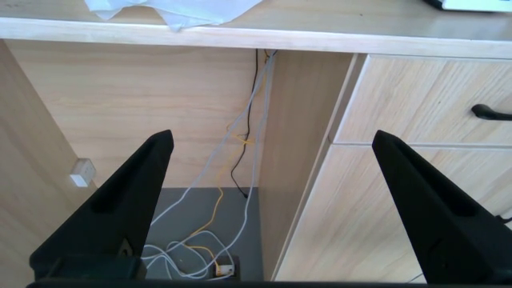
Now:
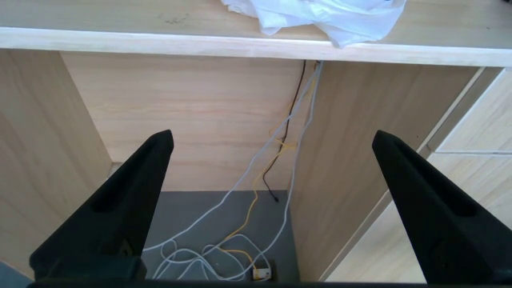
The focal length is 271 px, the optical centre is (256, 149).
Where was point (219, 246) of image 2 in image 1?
[184, 243]
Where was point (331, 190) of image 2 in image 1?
[280, 186]
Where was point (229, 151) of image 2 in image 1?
[194, 147]
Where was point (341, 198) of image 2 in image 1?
[284, 193]
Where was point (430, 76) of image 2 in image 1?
[330, 65]
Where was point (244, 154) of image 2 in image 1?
[209, 149]
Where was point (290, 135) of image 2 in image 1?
[251, 131]
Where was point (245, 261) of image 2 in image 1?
[208, 257]
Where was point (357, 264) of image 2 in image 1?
[301, 260]
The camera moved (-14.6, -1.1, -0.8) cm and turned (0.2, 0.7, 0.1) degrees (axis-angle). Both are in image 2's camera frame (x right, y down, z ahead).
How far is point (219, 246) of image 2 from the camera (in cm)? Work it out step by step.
Match in image 1: (184, 243)
Lens distortion: small
Without the rotation = (184, 243) rotated by (-0.2, -0.7, -0.1) degrees = (181, 245)
Shift in x = 181 - 219 = -38 px
Pixels from centre = 181 - 256 = -75 px
Depth = (focal length * move right - pixels from centre * move ahead) / shift = (271 * (-14.6) - (-75) * (-0.8)) / (-38) = (-3956.6 - 60) / (-38) = -4016.6 / (-38) = 105.7 cm
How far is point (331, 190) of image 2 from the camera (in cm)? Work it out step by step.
Match in image 1: (280, 186)
Lens distortion: small
Without the rotation = (280, 186) rotated by (-0.2, -0.7, -0.1) degrees = (277, 187)
Shift in x = 277 - 331 = -54 px
Pixels from centre = 277 - 256 = 21 px
Depth = (focal length * move right - pixels from centre * move ahead) / shift = (271 * (-14.6) - 21 * (-0.8)) / (-54) = (-3956.6 - (-16.8)) / (-54) = -3939.8 / (-54) = 73.0 cm
